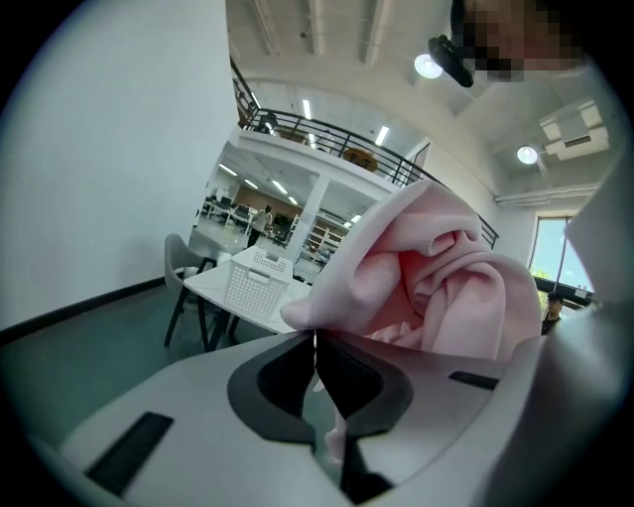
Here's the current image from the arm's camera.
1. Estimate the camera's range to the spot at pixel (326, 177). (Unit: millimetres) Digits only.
2969
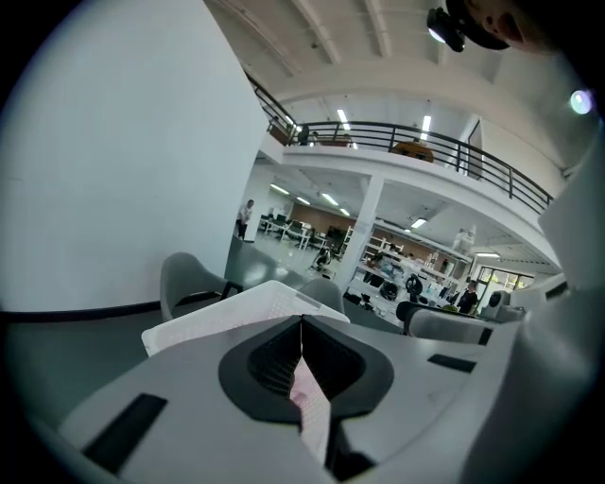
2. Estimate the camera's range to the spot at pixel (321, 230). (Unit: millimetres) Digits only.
5626
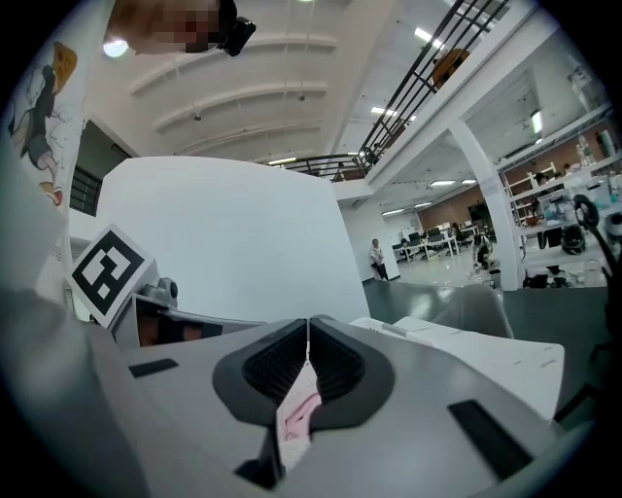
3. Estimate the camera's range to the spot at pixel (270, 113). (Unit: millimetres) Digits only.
3793
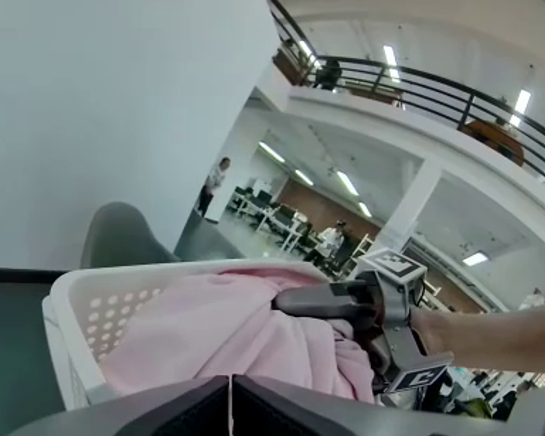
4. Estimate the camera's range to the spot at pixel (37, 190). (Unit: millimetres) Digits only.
709
